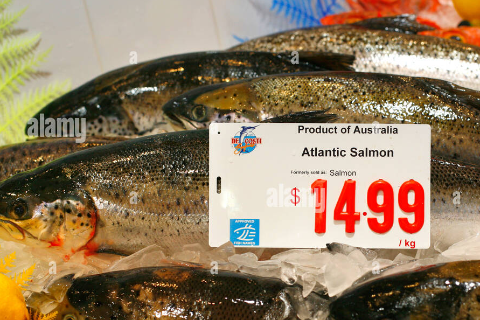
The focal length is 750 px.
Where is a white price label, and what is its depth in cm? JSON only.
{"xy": [319, 186], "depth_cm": 64.2}
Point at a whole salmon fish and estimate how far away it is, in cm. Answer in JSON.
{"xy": [402, 103], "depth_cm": 70.2}
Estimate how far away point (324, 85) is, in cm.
71.7
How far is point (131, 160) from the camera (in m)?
0.672
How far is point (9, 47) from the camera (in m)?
0.999
